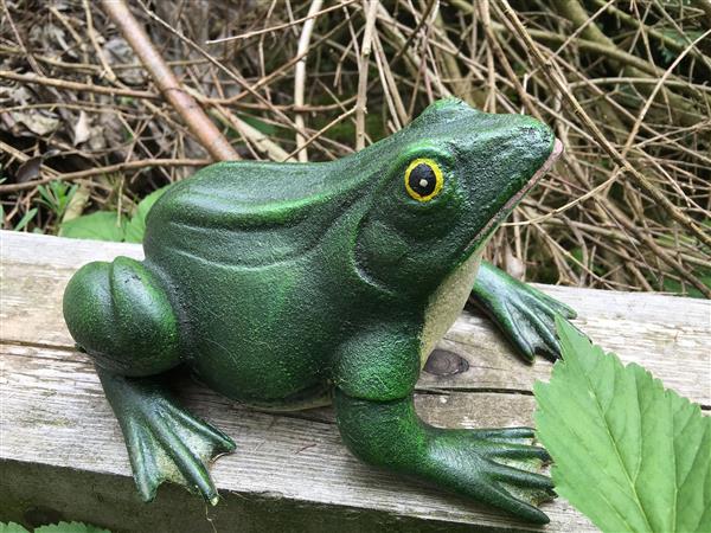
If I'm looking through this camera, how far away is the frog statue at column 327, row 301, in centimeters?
Approx. 49.7 cm
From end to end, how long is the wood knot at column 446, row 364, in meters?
Approx. 0.024 m
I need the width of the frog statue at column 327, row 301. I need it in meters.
Approx. 0.146 m
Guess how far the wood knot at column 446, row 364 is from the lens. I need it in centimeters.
Approx. 59.4 cm
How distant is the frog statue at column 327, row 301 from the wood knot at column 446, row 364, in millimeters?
Approx. 122 mm
